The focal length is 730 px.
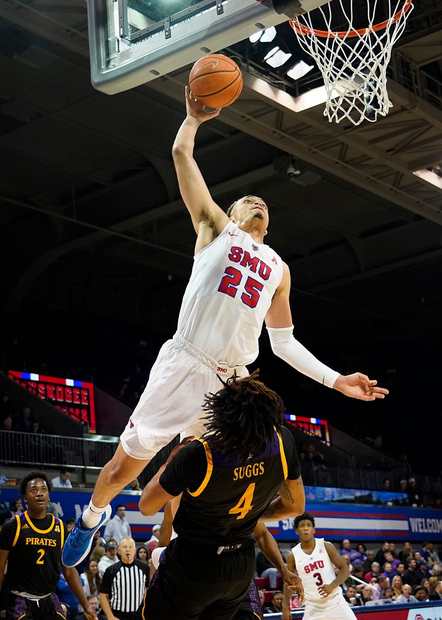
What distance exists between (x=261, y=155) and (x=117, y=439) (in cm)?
690

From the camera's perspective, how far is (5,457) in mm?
14312

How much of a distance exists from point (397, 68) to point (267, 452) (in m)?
9.85

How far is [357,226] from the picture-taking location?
18.7 meters

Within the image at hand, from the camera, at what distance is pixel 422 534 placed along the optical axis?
20.9 meters

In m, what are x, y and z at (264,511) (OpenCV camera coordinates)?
(0.22, 1.02, 3.68)

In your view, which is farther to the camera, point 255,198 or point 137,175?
point 137,175

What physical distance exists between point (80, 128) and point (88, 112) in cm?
66

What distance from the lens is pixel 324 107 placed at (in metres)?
11.9

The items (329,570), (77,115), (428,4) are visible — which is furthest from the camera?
(77,115)

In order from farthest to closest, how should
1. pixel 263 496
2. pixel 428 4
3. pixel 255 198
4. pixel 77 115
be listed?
1. pixel 77 115
2. pixel 428 4
3. pixel 255 198
4. pixel 263 496

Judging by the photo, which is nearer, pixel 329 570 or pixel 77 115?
pixel 329 570

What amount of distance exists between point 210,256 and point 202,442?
1132 millimetres

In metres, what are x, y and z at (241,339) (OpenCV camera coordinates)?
(0.11, 0.16, 3.97)

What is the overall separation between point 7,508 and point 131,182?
7.82 m

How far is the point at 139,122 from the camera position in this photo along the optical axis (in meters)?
14.0

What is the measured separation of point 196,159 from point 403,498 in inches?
473

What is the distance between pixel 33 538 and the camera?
5.84 meters

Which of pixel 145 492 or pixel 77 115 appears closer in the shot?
pixel 145 492

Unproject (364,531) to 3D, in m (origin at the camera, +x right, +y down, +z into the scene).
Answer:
(3.74, 5.77, 18.97)

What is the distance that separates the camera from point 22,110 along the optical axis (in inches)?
537

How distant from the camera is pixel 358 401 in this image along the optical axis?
27.8 meters

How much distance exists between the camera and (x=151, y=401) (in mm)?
3854
